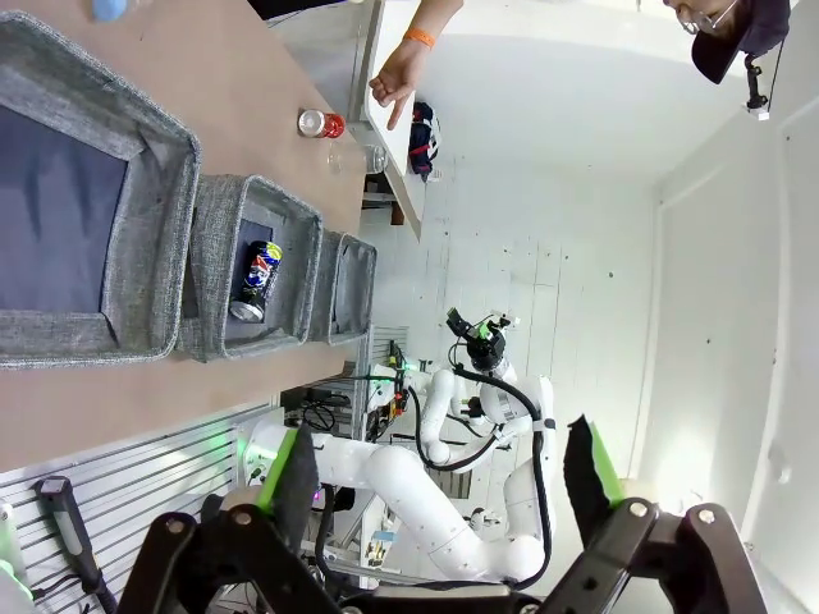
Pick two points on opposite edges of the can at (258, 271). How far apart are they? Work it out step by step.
True size ≈ 12.2 cm
Endpoints: (244, 321), (267, 241)
Apparent size = √((267 - 244)² + (321 - 241)²) = 83 px
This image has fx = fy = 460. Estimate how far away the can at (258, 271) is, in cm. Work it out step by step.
Depth = focal length · true size / apparent size = 460 · 12.2 / 83 = 67.6 cm
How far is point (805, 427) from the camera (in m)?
1.41
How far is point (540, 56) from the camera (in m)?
2.04
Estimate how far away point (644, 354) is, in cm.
335.3
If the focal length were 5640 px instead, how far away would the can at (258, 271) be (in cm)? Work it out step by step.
Depth = focal length · true size / apparent size = 5640 · 12.2 / 83 = 829.0 cm
